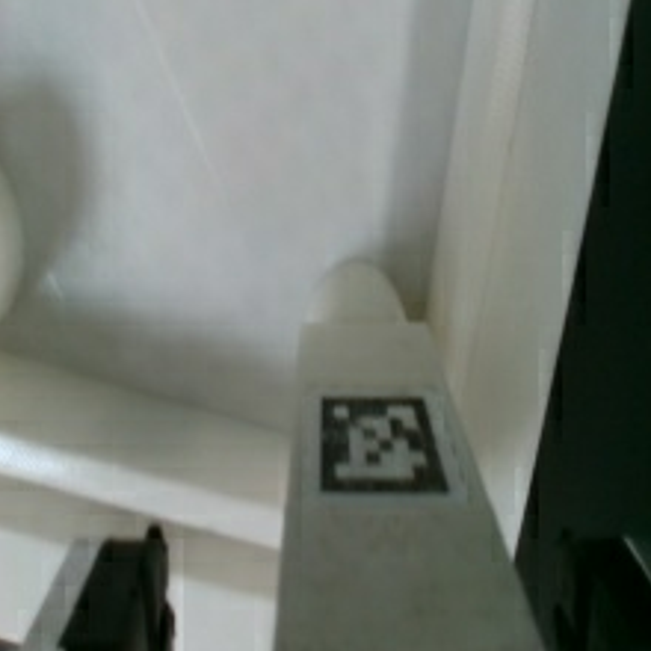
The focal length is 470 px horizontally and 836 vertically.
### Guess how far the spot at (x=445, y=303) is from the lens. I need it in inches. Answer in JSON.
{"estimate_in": 4.8}

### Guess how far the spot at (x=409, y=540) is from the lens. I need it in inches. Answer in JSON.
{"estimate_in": 2.7}

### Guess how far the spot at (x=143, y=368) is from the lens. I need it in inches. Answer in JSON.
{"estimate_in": 5.6}

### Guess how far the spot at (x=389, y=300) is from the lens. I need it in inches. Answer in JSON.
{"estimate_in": 5.2}

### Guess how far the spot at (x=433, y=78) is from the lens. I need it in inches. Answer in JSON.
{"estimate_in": 5.0}

